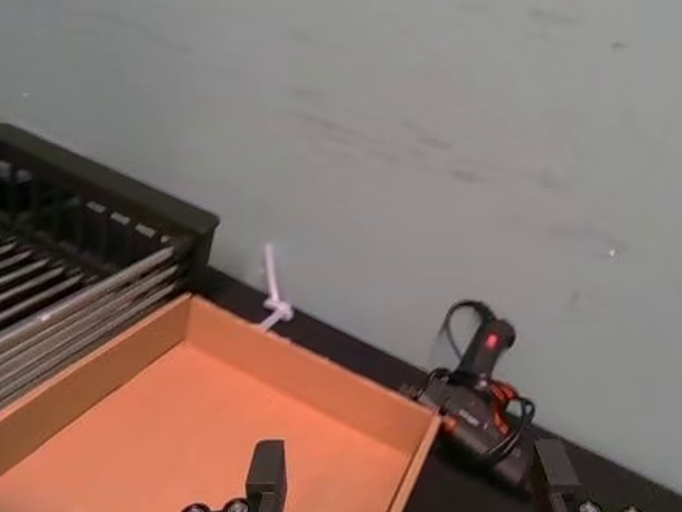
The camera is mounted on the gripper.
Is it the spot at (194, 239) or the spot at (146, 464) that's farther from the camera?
From the camera's viewpoint, the farther of the spot at (194, 239) and the spot at (146, 464) is the spot at (194, 239).

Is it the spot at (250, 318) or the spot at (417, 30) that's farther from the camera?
From the camera's viewpoint, the farther of the spot at (250, 318) and the spot at (417, 30) is the spot at (250, 318).

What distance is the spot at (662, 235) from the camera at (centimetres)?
Looking through the camera, the spot at (662, 235) is about 40.2cm away.

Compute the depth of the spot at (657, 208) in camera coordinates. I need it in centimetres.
The camera sees the spot at (657, 208) at a depth of 39.8cm.

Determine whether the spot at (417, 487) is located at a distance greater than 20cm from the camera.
yep

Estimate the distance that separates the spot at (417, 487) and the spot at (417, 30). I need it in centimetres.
The segment joining the spot at (417, 487) and the spot at (417, 30) has a length of 31.1cm.

